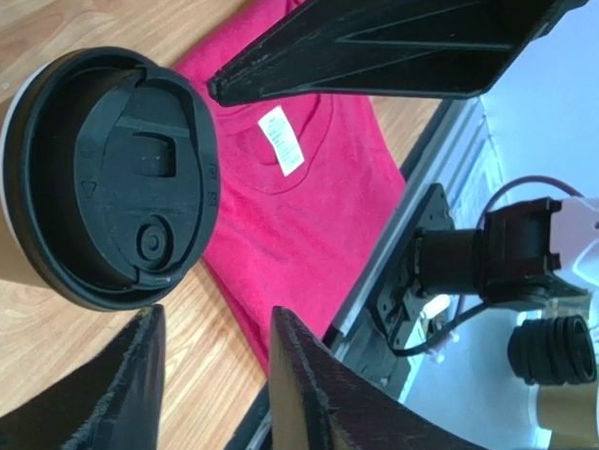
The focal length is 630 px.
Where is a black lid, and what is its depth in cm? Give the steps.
Pixel: (110, 162)
Opposite edges: (98, 48), (124, 308)
Size in pixels = sqrt((124 - 98)^2 + (308 - 48)^2) = 261 px
Real size: about 8.6 cm
Depth = focal length * real size / size in pixels = 630 * 8.6 / 261 = 20.8 cm
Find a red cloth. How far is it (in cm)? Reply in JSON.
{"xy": [299, 225], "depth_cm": 43.9}
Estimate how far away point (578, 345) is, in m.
0.795
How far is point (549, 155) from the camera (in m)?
0.818
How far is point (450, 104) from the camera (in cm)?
73.4
